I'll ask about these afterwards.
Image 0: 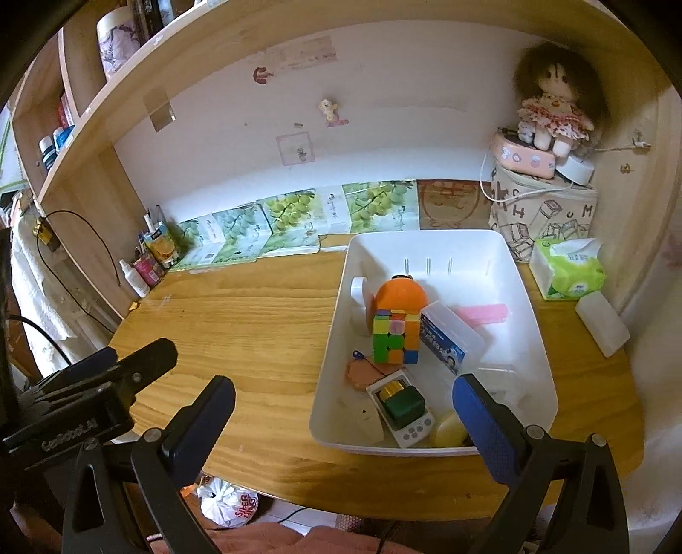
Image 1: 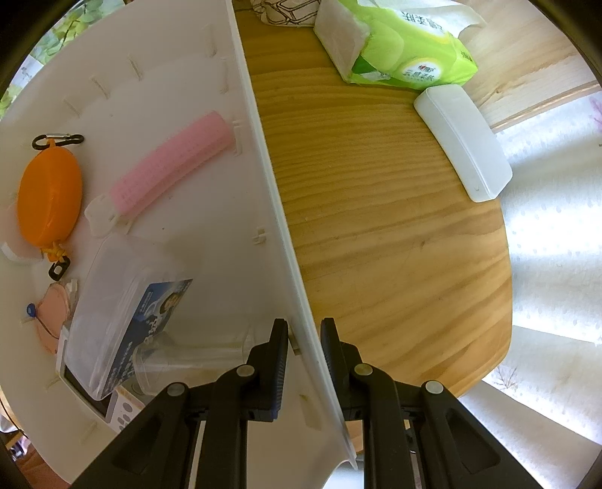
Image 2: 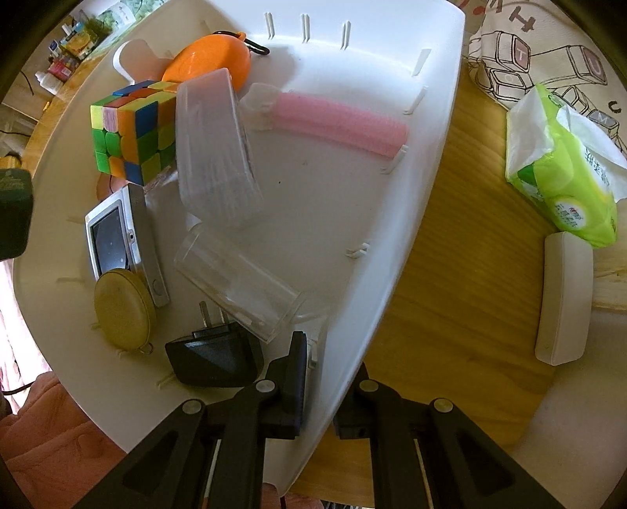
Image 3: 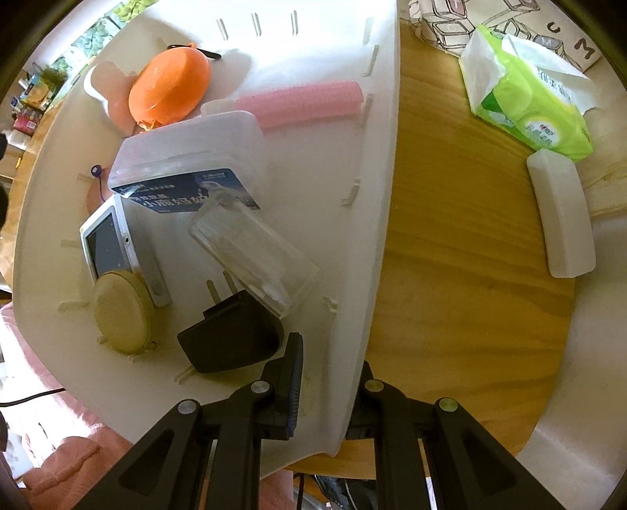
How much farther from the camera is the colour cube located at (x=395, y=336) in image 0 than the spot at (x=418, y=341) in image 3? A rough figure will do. 15 centimetres
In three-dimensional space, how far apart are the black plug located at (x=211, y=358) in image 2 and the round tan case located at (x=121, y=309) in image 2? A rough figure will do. approximately 8 centimetres
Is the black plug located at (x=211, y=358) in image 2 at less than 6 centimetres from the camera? no
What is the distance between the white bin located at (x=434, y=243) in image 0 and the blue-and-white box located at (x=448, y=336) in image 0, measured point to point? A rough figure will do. approximately 17 centimetres
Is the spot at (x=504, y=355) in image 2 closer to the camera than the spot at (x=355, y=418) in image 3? no
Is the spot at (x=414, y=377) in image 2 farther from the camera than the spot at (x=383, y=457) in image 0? no
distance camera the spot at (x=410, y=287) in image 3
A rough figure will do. approximately 15 centimetres
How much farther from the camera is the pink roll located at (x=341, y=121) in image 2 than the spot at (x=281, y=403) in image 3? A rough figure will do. 6 centimetres
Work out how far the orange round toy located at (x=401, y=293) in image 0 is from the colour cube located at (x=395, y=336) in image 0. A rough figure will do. approximately 9 centimetres
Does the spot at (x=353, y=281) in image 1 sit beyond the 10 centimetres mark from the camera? yes
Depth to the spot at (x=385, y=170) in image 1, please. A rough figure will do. approximately 19 centimetres
